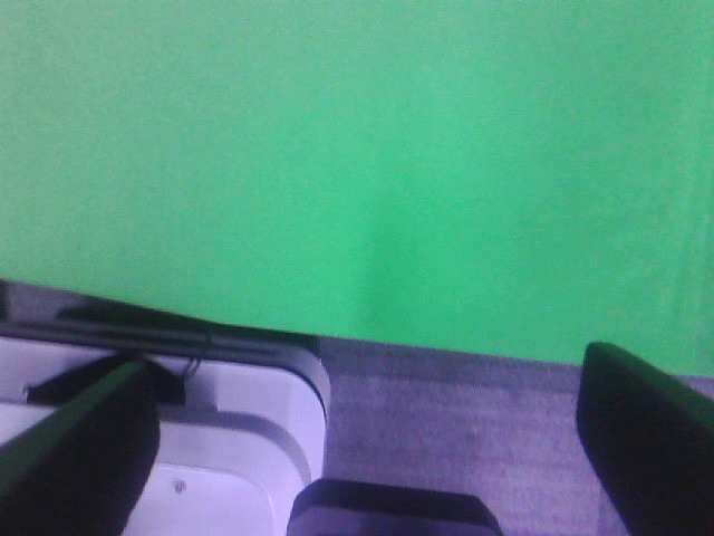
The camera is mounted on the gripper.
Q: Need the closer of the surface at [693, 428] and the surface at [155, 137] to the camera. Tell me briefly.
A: The nearer one is the surface at [693, 428].
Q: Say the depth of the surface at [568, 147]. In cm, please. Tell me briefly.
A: 26.4 cm, roughly.
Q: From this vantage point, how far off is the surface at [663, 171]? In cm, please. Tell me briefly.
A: Roughly 26.3 cm from the viewpoint.
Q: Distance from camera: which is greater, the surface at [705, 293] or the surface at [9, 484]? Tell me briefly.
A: The surface at [705, 293] is the more distant one.
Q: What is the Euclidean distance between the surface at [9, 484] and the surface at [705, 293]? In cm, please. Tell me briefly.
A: Roughly 28.7 cm.
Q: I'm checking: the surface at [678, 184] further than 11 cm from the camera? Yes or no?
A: Yes
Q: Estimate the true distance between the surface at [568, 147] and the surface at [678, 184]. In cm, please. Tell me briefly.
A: They're about 5.4 cm apart.
